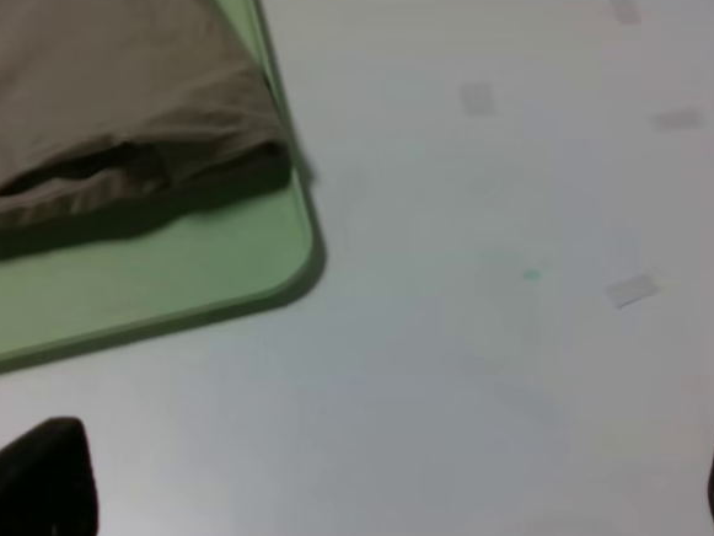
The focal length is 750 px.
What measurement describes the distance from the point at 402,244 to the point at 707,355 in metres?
0.170

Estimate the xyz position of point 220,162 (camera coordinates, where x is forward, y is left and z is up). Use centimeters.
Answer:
(42.5, 7.7, 6.0)

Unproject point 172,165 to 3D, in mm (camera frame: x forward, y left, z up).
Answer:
(411, 101, 56)

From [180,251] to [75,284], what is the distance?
0.195 feet

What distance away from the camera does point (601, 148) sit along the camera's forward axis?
1.503 ft

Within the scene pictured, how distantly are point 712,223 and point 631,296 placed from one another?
0.071 metres

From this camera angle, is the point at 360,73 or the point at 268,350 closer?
the point at 268,350

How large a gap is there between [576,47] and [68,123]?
1.071ft

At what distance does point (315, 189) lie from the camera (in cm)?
45.2

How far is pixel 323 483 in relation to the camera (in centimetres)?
35.8

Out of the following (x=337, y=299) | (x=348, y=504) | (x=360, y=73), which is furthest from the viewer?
(x=360, y=73)

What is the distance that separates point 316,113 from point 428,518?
0.864 ft

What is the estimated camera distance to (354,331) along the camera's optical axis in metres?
0.400

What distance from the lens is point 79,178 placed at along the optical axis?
40.4 cm

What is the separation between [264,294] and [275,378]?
0.153 feet

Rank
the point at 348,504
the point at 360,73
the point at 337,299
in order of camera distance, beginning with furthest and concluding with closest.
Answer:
the point at 360,73 → the point at 337,299 → the point at 348,504

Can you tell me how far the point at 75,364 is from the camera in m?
0.399

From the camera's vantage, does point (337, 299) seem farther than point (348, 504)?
Yes

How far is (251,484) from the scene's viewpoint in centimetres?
35.9

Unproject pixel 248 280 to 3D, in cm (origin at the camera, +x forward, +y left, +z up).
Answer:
(41.6, 6.0, -0.7)

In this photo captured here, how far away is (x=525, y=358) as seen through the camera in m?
0.387

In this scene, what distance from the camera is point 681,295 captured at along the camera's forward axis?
1.317 feet

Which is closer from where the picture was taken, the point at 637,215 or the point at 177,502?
the point at 177,502
